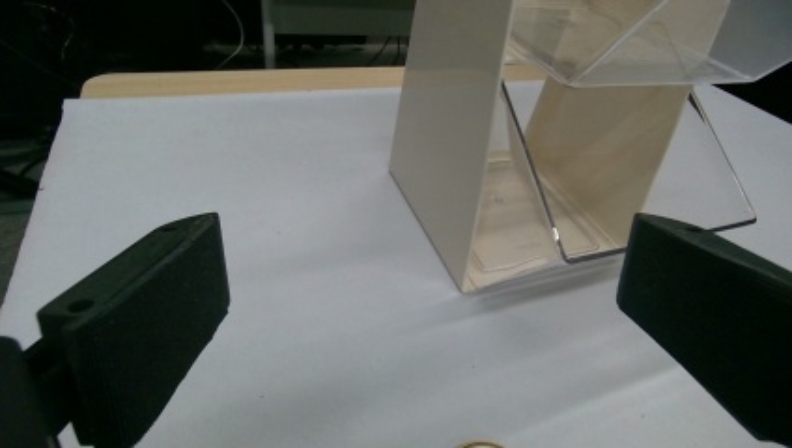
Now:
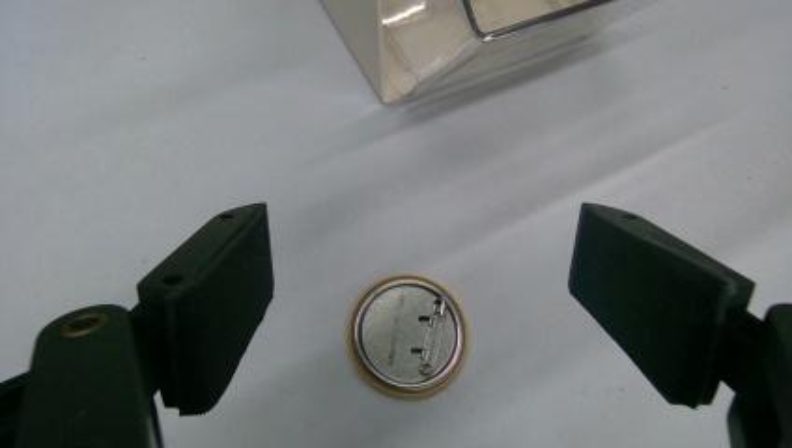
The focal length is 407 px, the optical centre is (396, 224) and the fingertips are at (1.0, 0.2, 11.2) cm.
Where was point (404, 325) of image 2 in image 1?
out of view
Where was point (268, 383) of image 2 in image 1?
out of view
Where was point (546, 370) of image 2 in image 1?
out of view
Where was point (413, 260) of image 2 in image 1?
[491, 429]
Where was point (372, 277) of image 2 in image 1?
[456, 440]
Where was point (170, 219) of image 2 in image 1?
[286, 361]
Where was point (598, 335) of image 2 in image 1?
out of view
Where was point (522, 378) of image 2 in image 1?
out of view
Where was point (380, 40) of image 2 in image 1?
[470, 246]
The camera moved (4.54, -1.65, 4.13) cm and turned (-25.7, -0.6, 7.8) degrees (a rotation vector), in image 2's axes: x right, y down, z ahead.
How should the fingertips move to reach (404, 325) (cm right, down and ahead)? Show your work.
Match in image 1: out of view, so can't triangulate
Depth ≈ 15.4 cm
Right of the camera = (x - centre x) · depth / focal length = (404 - 396) · 15.4 / 407 = 0.3 cm
Down from the camera = (y - centre y) · depth / focal length = (325 - 224) · 15.4 / 407 = 3.8 cm
Offset = (right, down, depth) - fingertips = (0.3, 3.8, 15.4) - (1.0, 0.2, 11.2) = (-0.7, 3.6, 4.2) cm
Would the fingertips close on that exact spot? no
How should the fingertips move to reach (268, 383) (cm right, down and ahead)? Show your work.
Match in image 1: out of view, so can't triangulate
Depth ≈ 14.4 cm
Right of the camera = (x - centre x) · depth / focal length = (268 - 396) · 14.4 / 407 = -4.5 cm
Down from the camera = (y - centre y) · depth / focal length = (383 - 224) · 14.4 / 407 = 5.6 cm
Offset = (right, down, depth) - fingertips = (-4.5, 5.6, 14.4) - (1.0, 0.2, 11.2) = (-5.5, 5.4, 3.2) cm
Would the fingertips close on that exact spot? no
